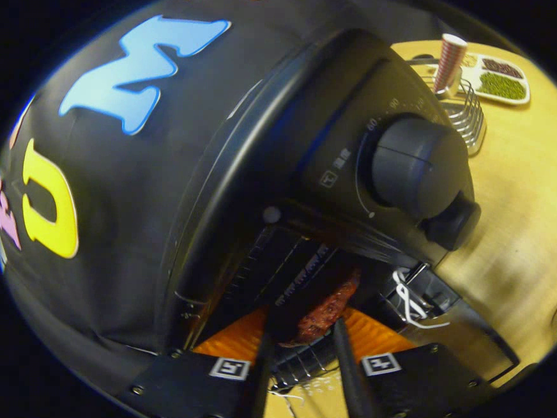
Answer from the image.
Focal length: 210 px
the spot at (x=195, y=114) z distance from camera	12.2in
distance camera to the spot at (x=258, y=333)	3.6in
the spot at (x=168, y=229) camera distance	14.4in
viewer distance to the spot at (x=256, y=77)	11.2in
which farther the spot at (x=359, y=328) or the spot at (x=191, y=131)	The spot at (x=191, y=131)
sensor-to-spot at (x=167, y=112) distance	11.7in
